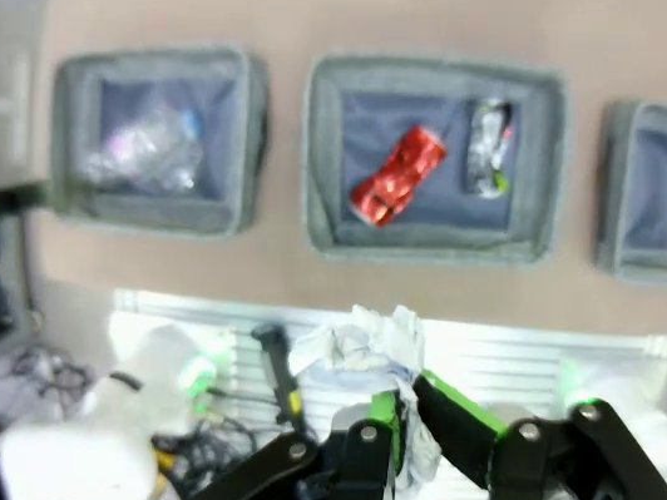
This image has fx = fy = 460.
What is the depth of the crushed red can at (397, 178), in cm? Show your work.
Physical size ≈ 12.6 cm
Edges: (361, 218), (437, 137)
Apparent size = √((437 − 361)² + (218 − 137)²) = 111 px
Depth = focal length × physical size / apparent size = 460 × 12.6 / 111 = 52.2 cm
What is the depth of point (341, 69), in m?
0.490
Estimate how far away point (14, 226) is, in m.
1.356
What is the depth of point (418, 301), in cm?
59.7
